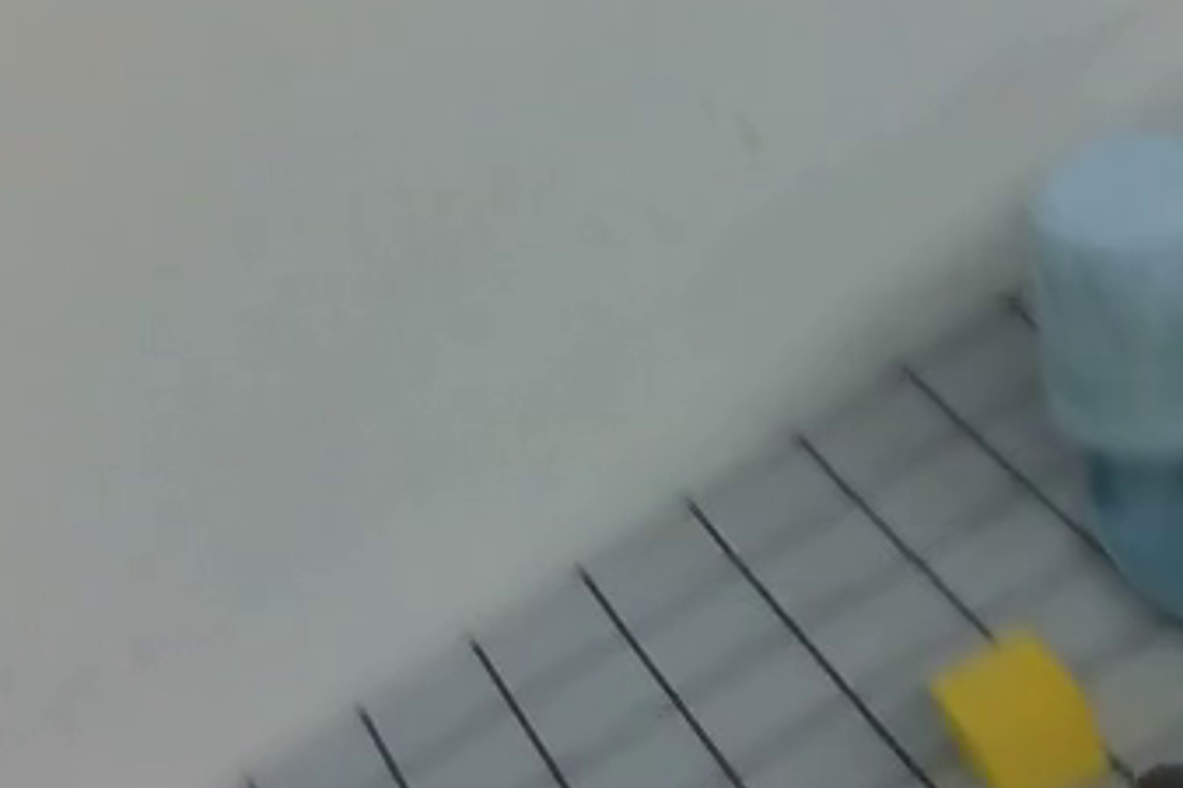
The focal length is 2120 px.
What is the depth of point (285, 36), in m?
0.639
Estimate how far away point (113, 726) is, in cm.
74.6
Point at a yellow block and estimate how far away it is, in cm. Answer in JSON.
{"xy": [1023, 723], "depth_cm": 62.3}
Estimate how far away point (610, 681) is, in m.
0.731
